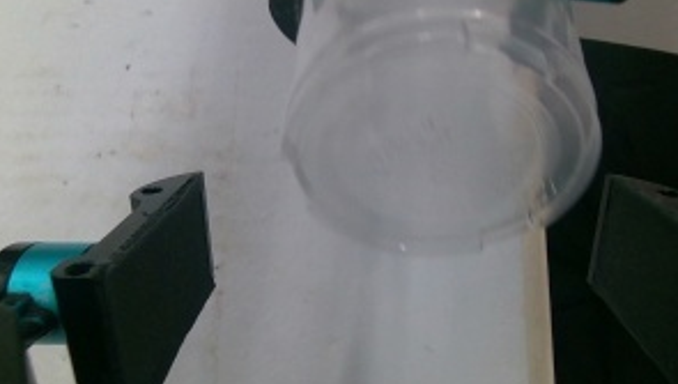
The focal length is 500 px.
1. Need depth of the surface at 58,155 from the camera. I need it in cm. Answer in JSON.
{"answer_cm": 24.6}
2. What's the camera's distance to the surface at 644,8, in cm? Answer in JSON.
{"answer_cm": 103.4}
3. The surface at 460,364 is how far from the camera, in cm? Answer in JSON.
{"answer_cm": 22.2}
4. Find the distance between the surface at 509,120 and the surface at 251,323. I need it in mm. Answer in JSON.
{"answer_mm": 176}
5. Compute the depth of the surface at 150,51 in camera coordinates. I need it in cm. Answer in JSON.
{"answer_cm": 26.0}
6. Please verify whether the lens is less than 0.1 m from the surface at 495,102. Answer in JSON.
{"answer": true}
